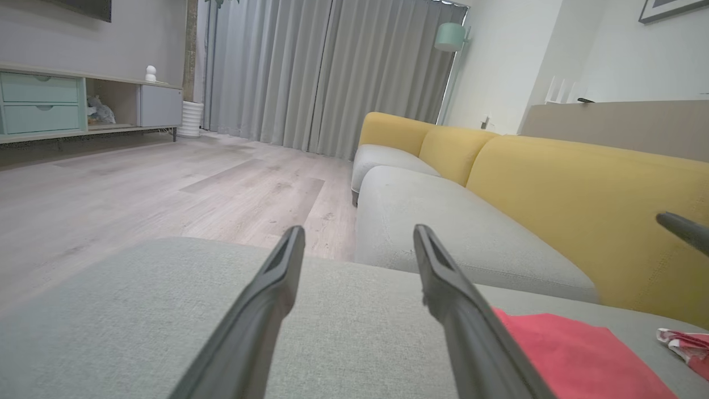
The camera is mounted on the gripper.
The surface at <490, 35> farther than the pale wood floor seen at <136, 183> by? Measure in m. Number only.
0.99

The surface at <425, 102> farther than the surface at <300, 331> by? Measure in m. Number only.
3.24

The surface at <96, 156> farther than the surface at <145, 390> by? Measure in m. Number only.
1.56

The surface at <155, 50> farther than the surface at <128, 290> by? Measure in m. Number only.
2.25

